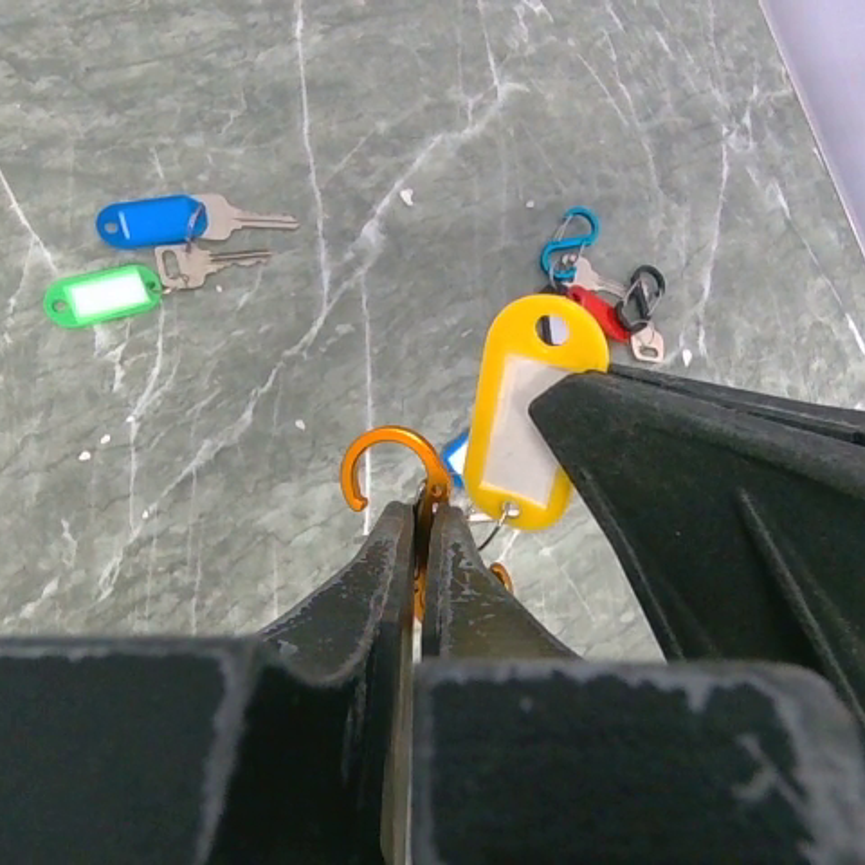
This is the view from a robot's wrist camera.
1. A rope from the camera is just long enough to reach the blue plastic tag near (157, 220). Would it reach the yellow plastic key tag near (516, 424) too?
yes
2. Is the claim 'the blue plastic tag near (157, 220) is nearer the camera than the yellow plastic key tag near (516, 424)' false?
yes
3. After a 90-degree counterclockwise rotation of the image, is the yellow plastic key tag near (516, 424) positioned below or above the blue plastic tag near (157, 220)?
above
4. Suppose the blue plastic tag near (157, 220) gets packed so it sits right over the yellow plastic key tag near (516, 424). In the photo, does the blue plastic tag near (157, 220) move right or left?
right
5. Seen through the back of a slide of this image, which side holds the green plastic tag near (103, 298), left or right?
right
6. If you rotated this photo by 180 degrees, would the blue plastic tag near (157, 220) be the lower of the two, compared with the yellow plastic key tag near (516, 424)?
yes
